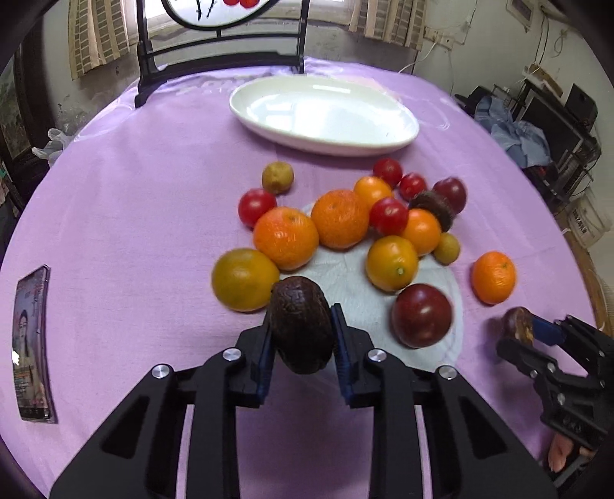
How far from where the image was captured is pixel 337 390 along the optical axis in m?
0.123

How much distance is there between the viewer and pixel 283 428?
0.355 ft

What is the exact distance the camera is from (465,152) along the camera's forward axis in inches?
11.86

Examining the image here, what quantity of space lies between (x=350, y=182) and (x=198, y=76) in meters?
0.461

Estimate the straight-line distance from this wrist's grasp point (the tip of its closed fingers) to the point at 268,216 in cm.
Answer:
6.6

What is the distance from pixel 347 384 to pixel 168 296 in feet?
0.435

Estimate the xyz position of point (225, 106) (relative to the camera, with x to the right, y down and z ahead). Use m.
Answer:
(-0.119, -0.222, 0.294)

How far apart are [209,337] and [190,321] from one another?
18mm

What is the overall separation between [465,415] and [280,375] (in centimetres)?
10.4

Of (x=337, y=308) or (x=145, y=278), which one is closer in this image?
(x=337, y=308)

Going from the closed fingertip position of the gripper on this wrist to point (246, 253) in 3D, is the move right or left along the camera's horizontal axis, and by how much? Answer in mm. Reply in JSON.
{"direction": "left", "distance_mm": 33}

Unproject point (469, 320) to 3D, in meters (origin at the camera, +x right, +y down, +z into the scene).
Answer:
(0.137, 0.056, 0.153)

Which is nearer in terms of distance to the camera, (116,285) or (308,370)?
(308,370)

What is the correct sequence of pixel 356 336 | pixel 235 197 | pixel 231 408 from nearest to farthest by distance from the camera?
pixel 231 408, pixel 356 336, pixel 235 197

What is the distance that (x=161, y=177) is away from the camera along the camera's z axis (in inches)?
8.05

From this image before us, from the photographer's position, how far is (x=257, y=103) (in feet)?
0.948

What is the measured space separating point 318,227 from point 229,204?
0.083 m

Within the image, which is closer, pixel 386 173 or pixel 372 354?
pixel 372 354

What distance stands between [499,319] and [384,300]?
0.125m

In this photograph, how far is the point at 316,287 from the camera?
0.103 metres

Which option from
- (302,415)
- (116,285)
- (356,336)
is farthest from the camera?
(116,285)

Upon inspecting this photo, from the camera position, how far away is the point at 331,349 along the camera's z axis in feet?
0.310

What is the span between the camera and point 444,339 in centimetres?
14.4

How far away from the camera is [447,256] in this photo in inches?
6.70

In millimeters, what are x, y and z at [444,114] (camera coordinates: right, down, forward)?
(300, -293, 372)

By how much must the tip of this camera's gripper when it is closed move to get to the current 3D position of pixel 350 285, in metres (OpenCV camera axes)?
(0.033, -0.012, 0.032)

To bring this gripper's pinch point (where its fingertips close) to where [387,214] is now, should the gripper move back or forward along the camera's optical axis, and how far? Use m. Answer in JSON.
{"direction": "forward", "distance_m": 0.020}
